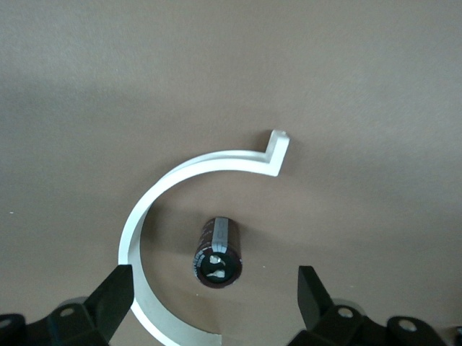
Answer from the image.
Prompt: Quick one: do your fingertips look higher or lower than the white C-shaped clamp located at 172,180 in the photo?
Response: Lower

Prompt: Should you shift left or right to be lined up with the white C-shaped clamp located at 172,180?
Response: Left

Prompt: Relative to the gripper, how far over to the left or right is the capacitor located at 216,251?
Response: 0.001 meters right

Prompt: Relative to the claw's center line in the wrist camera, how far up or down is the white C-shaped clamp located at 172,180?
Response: 0.058 meters up

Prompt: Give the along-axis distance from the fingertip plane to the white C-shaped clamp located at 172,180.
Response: 0.016 meters

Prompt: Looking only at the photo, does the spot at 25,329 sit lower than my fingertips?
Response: Yes

